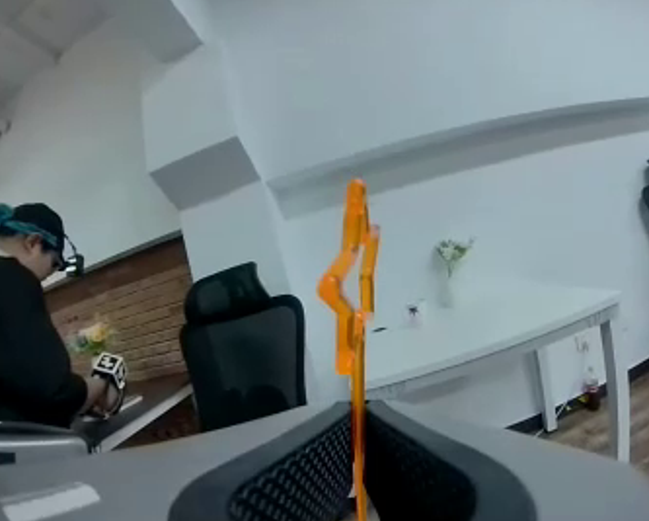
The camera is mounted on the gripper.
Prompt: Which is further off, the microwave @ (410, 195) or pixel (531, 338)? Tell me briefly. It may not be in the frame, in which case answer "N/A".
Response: N/A

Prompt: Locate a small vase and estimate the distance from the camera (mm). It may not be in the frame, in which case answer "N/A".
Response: (453, 260), 1148mm

